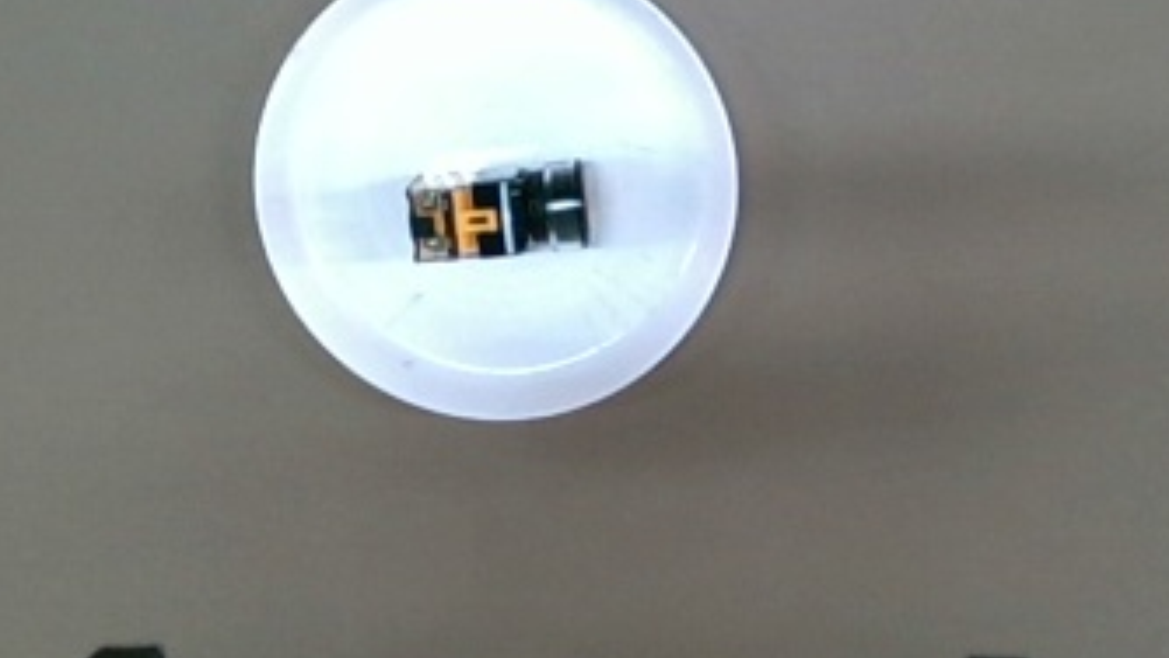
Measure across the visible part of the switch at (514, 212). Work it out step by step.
Actual span ≈ 6.6 cm
Opposite edges: (412, 225), (586, 203)
Span in pixels = √((586 - 412)² + (225 - 203)²) = 175 px
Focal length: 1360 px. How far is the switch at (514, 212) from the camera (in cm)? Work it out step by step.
Distance from the camera = focal length × actual span / span in pixels = 1360 × 6.6 / 175 = 51.3 cm
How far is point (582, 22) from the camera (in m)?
0.52
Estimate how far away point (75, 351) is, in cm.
54.8
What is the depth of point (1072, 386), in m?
0.55
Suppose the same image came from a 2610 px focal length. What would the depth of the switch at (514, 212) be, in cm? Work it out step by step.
Distance from the camera = focal length × actual span / span in pixels = 2610 × 6.6 / 175 = 98.4 cm
